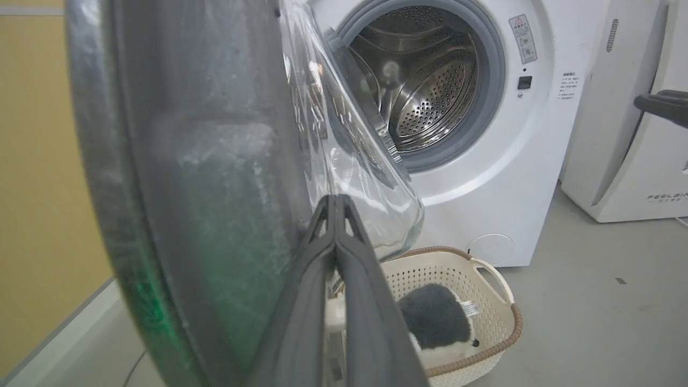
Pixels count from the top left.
Between the point at (550, 76) and the point at (378, 50), the one more in the foreground is the point at (550, 76).
Along the camera's viewing axis, the point at (509, 293) is forty-five centimetres out.
In this image, the depth of the point at (444, 84) is roughly seventy-eight centimetres.
Checking the point at (559, 239) against the point at (501, 98), the one with less depth is the point at (501, 98).
The point at (590, 16) lies at roughly thirty-eight centimetres from the camera.
